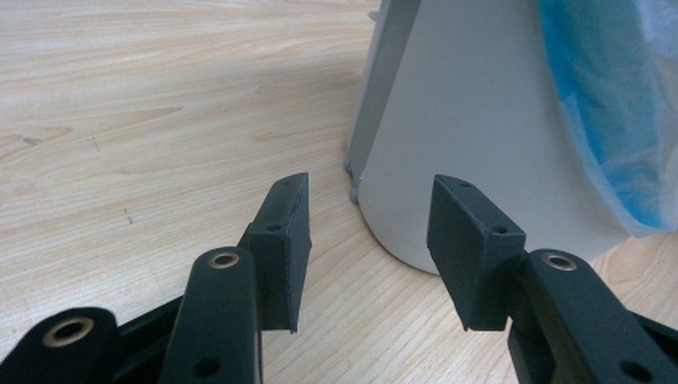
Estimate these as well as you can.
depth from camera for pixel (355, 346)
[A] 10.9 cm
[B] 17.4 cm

B

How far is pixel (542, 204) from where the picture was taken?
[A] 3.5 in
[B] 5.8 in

B

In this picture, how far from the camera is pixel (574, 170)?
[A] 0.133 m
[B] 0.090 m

A

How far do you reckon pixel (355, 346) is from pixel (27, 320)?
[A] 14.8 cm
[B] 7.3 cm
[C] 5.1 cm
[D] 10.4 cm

A

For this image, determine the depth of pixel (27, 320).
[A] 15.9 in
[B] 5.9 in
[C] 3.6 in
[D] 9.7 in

B

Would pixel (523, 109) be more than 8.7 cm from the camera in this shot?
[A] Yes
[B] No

A

